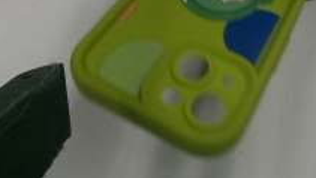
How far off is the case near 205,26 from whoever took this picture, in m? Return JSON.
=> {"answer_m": 0.139}
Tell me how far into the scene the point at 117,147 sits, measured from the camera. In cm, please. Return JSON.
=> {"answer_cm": 20.3}
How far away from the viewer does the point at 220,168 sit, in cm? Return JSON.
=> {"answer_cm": 19.2}
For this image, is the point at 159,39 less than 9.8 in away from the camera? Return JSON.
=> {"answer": true}
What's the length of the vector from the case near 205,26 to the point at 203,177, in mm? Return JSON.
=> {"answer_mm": 94}
